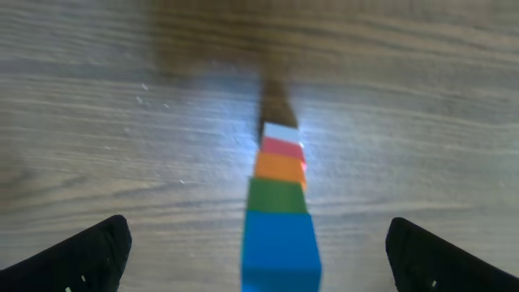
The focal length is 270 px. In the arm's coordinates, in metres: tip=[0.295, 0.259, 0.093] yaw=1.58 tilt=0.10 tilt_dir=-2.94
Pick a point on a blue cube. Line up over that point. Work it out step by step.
Blue cube: at (280, 242)
Going straight down, the gripper lands at: (259, 217)
Error right in the image ≈ 0.008 m
Error up in the image ≈ -0.004 m
Image right, in the arm's axes = (cos(yaw), sin(yaw)) = (cos(1.58), sin(1.58)) = (-0.009, 1.000)
Image up, in the arm's axes = (-sin(yaw), cos(yaw)) = (-1.000, -0.009)
Move = error right × image right + error up × image up = 0.008 × (-0.009, 1.000) + (-0.004) × (-1.000, -0.009) = (0.004, 0.008) m
Target = tip + move = (0.295, 0.259) + (0.004, 0.008) = (0.299, 0.267) m
Distance to move = √(0.004² + 0.008²) = 0.009 m
Lined up to begin with (within 0.02 m)? 0.009 < 0.02, so yes
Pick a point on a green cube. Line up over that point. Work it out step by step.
Green cube: at (277, 195)
Going straight down, the gripper lands at: (259, 217)
Error right in the image ≈ 0.008 m
Error up in the image ≈ 0.000 m
Image right, in the arm's axes = (cos(yaw), sin(yaw)) = (cos(1.58), sin(1.58)) = (-0.009, 1.000)
Image up, in the arm's axes = (-sin(yaw), cos(yaw)) = (-1.000, -0.009)
Move = error right × image right + error up × image up = 0.008 × (-0.009, 1.000) + 0.000 × (-1.000, -0.009) = (0.000, 0.008) m
Target = tip + move = (0.295, 0.259) + (0.000, 0.008) = (0.295, 0.267) m
Distance to move = √(0.000² + 0.008²) = 0.008 m
Lined up to begin with (within 0.02 m)? 0.008 < 0.02, so yes
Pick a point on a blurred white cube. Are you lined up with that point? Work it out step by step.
Blurred white cube: at (280, 130)
Going straight down, the gripper lands at: (259, 217)
Error right in the image ≈ 0.012 m
Error up in the image ≈ 0.006 m
Image right, in the arm's axes = (cos(yaw), sin(yaw)) = (cos(1.58), sin(1.58)) = (-0.009, 1.000)
Image up, in the arm's axes = (-sin(yaw), cos(yaw)) = (-1.000, -0.009)
Move = error right × image right + error up × image up = 0.012 × (-0.009, 1.000) + 0.006 × (-1.000, -0.009) = (-0.006, 0.012) m
Target = tip + move = (0.295, 0.259) + (-0.006, 0.012) = (0.289, 0.271) m
Distance to move = √((-0.006)² + 0.012²) = 0.013 m
Lined up (within 0.02 m)? 0.013 < 0.02, so yes
